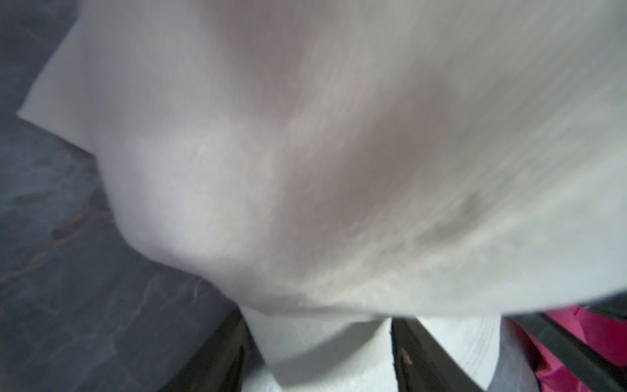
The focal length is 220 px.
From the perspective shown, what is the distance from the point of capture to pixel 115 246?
3.20 inches

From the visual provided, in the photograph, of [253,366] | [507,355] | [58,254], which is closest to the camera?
[58,254]

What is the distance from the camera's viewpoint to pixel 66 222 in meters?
0.076

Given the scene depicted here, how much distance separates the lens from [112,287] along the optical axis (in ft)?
0.260

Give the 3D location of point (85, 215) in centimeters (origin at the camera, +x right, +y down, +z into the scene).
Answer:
(-8.3, 0.8, 7.9)

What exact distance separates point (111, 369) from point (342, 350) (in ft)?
0.281

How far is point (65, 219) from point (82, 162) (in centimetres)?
1.9

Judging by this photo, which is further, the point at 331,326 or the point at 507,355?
the point at 507,355

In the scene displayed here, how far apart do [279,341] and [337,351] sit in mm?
26

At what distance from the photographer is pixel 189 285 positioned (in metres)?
0.090

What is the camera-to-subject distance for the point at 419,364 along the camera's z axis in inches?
2.84

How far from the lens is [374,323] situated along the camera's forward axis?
103 millimetres

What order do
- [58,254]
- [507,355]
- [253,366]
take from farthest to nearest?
1. [507,355]
2. [253,366]
3. [58,254]

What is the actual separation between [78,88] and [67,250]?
56 mm

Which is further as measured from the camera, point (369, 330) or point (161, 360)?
point (369, 330)

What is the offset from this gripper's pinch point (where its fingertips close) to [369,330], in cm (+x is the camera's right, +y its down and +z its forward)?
(2.5, 0.9, 0.7)

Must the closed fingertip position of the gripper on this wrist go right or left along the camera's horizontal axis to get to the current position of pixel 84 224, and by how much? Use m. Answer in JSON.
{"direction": "left", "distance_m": 0.083}

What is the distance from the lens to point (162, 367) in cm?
8.2

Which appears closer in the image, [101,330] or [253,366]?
[101,330]

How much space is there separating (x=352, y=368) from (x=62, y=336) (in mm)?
107

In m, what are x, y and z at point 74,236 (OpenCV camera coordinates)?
(-0.084, 0.014, 0.077)

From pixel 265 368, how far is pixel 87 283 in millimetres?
75

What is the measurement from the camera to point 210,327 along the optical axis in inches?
3.59

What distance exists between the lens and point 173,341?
0.085m

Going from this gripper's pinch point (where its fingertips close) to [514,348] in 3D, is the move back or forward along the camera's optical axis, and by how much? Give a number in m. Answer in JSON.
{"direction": "forward", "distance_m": 0.100}

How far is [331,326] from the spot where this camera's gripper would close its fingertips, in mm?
8

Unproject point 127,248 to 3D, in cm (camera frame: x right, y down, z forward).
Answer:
(-7.1, 1.9, 8.3)
